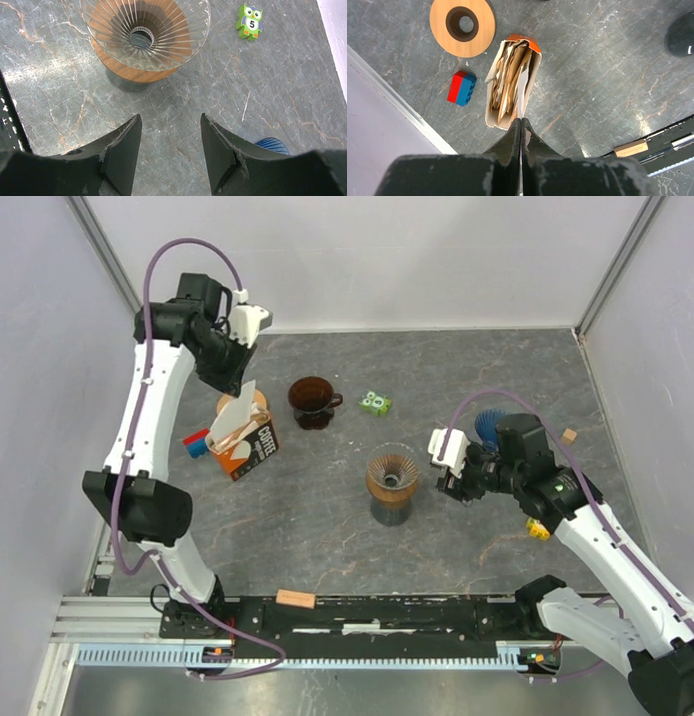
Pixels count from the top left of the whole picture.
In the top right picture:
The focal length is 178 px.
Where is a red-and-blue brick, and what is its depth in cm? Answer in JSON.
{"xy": [462, 88], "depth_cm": 36.7}
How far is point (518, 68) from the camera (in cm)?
25.2
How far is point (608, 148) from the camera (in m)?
0.450
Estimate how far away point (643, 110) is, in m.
0.405
